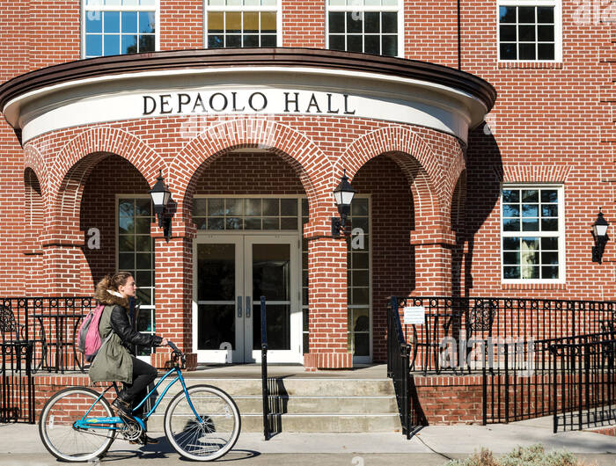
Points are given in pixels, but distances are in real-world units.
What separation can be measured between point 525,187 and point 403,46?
12.5 ft

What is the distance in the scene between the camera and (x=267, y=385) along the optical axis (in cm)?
1402

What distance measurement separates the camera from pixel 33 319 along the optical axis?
17.9m

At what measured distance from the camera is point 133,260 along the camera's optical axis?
19168 mm

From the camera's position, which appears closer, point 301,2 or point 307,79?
point 307,79

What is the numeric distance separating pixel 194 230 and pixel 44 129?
3.38 meters

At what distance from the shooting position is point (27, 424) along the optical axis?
1426cm

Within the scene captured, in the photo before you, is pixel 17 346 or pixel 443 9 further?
pixel 443 9

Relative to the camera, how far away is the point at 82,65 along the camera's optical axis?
52.2 ft

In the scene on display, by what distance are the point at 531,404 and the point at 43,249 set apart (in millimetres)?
8413

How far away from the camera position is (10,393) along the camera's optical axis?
49.3 ft

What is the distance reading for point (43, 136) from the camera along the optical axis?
670 inches

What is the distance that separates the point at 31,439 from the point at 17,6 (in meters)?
10.1

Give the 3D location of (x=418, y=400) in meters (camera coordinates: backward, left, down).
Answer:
(-14.59, -1.55, 2.36)

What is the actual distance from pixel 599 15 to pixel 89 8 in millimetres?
10259

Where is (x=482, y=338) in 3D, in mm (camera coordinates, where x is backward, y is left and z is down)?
(-18283, -3075, 1863)

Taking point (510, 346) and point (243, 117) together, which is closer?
point (243, 117)

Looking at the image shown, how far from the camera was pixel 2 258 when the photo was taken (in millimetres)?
19269

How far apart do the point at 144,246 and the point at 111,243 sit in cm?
64

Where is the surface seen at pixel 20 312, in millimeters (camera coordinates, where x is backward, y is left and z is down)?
(-18149, 5246, 1463)

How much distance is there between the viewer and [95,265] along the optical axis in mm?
18913
